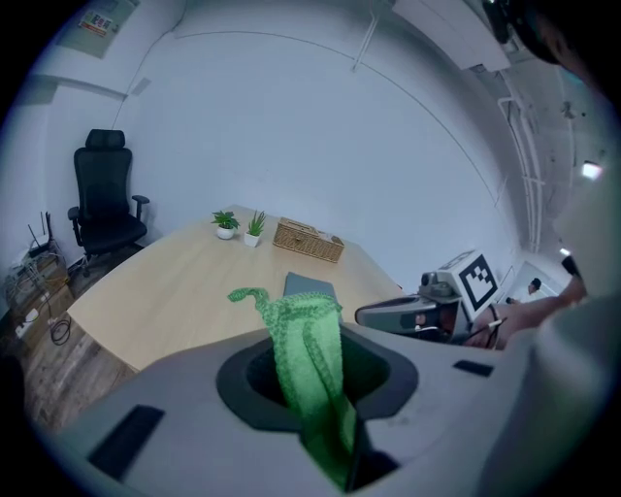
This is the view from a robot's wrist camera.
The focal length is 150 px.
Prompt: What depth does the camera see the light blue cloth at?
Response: Not found.

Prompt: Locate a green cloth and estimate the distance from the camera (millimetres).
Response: column 303, row 335, 76 mm

